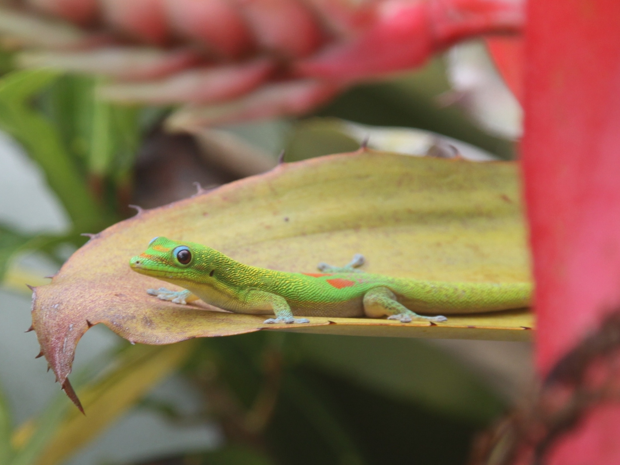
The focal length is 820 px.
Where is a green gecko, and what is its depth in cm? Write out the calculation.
Location: (313, 287)
Edge pixels: (130, 264), (526, 304)
Apparent size = sqrt((526 - 130)^2 + (304 - 264)^2) = 398 px
True size ≈ 6.7 cm
Depth = focal length * true size / apparent size = 820 * 6.7 / 398 = 13.8 cm
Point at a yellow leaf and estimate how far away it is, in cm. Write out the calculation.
Location: (303, 238)
Edge pixels: (37, 292), (520, 213)
Apparent size = sqrt((520 - 37)^2 + (292 - 213)^2) = 489 px
True size ≈ 6.8 cm
Depth = focal length * true size / apparent size = 820 * 6.8 / 489 = 11.4 cm
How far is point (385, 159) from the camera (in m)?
0.12
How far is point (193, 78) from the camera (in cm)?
16.4
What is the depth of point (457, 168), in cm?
12.2
